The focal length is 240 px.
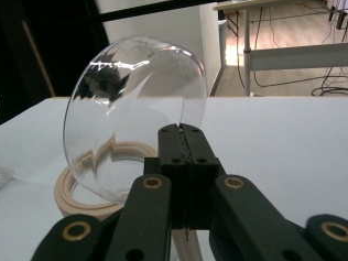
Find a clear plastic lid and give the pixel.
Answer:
(138, 113)

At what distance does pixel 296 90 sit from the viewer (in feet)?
6.346

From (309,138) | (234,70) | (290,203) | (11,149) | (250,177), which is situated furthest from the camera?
(234,70)

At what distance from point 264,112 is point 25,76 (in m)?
1.482

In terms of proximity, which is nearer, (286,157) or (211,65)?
(286,157)

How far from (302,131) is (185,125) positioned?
27.1cm

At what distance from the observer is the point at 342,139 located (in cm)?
31.6

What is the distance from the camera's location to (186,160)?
84mm

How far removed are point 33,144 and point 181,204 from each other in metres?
0.422

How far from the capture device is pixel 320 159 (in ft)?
0.951

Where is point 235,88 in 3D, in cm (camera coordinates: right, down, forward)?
(52.7, -36.4, 211.7)

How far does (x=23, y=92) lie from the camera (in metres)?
1.397

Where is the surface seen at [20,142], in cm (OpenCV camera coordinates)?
(-29.1, 2.3, 43.2)

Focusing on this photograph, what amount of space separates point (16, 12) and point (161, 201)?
1700mm

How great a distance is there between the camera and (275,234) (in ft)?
0.172

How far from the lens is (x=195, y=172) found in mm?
80

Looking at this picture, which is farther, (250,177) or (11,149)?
(11,149)

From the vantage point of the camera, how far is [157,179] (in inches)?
2.88
